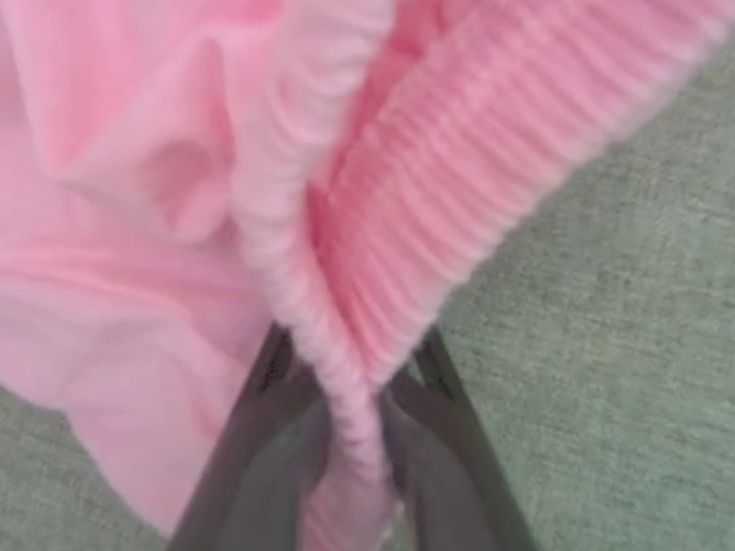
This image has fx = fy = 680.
> What's the camera's distance to the point at (122, 448)? Tell me briefly.
In this image, the depth of the point at (122, 448) is roughly 4.4 in.
> what depth is the point at (173, 315) at
Tell me briefly.
The range from the camera to the point at (173, 315) is 4.2 in.
> Estimate the true distance between the point at (51, 490) and the point at (532, 251). Tell me briefly.
A string stretched from the point at (51, 490) to the point at (532, 251) would measure 3.6 in.
> Can you tell how far the point at (44, 333) is from the camera? Tell me briefly.
Relative to the camera, the point at (44, 333) sits at a depth of 4.5 in.
> What distance separates the point at (532, 251) from the camera? Tell me briefly.
The camera sees the point at (532, 251) at a depth of 4.1 in.
> How much distance separates the camera from the point at (717, 465)? Tell me briefly.
The depth of the point at (717, 465) is 4.0 in.
> Depth of the point at (51, 490) from the viewer? Tell me briefly.
In this image, the depth of the point at (51, 490) is roughly 4.7 in.
